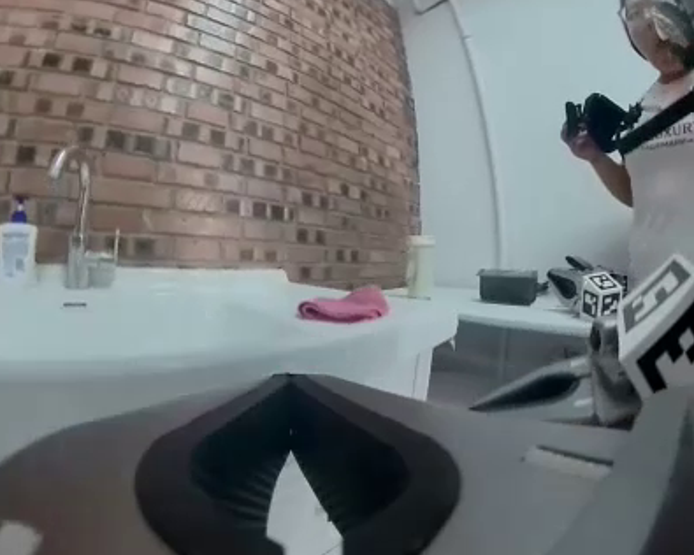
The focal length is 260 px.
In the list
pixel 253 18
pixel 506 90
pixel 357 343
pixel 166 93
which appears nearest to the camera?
pixel 357 343

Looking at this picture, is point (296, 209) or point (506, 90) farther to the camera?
point (506, 90)

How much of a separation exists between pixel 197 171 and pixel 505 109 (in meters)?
1.32

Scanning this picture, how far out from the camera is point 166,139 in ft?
1.59

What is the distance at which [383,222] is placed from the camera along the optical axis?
1153 mm

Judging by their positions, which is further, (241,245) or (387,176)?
(387,176)

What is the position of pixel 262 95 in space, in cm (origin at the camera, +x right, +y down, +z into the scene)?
(-23.8, -55.5, 66.8)

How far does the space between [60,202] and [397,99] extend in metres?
1.47

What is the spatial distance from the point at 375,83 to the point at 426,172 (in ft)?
1.71

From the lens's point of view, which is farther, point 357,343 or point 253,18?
point 253,18

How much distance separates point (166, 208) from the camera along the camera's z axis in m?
0.51

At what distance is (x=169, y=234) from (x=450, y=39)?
5.578 feet

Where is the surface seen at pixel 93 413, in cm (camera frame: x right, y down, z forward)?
(-12.2, 7.5, 9.0)

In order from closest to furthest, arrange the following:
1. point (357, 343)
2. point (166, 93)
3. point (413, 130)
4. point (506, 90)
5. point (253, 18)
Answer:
1. point (357, 343)
2. point (166, 93)
3. point (253, 18)
4. point (506, 90)
5. point (413, 130)

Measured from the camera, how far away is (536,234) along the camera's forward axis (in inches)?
40.60

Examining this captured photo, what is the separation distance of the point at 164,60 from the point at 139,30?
115 millimetres

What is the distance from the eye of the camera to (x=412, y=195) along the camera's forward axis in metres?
1.32

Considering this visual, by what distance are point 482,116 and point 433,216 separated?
55.0cm

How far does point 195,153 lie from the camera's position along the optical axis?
54.7 cm

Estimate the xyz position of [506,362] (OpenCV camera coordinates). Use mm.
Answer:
(705, 375, 1108)

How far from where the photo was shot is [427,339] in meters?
0.35

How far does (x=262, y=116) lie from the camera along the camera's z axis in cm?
67.7

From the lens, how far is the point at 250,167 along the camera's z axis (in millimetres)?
666
